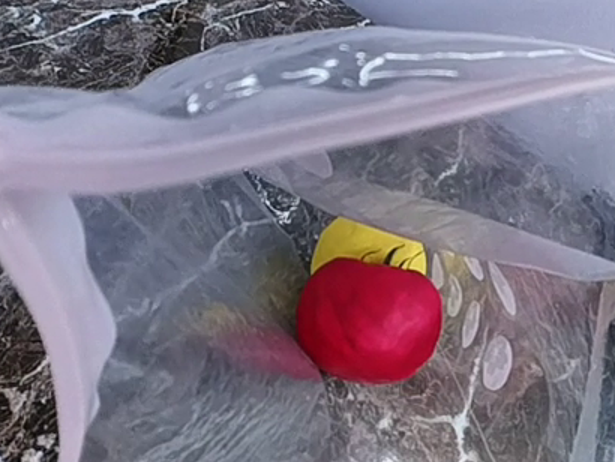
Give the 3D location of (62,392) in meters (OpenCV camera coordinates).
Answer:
(-0.136, 0.087, 0.252)

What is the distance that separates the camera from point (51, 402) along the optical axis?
9.80 inches

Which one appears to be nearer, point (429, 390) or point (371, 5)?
point (429, 390)

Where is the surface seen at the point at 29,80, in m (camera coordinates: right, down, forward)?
(-0.220, -0.119, 0.355)

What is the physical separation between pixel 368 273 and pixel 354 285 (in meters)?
0.012

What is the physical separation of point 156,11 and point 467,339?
420mm

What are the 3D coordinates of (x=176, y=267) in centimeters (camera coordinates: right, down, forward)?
(-8.5, 2.3, 32.6)

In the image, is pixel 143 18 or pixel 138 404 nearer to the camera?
pixel 138 404

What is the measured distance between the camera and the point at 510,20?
609mm

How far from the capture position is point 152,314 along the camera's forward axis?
0.994ft

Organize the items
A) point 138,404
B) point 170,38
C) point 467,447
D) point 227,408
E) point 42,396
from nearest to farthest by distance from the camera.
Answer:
1. point 42,396
2. point 138,404
3. point 227,408
4. point 467,447
5. point 170,38

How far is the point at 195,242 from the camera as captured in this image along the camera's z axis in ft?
1.122

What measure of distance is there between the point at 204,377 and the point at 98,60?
0.910 ft

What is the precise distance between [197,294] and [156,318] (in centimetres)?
3.2

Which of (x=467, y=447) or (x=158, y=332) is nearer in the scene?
(x=158, y=332)

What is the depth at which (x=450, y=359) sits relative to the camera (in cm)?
38.3

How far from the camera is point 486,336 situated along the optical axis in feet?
1.347

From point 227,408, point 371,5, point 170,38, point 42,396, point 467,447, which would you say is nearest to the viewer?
point 42,396

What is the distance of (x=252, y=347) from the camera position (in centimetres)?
32.0

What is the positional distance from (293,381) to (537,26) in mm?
554

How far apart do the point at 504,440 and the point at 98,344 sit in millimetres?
305

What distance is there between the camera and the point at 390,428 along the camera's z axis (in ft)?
1.077

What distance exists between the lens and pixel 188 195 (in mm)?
359
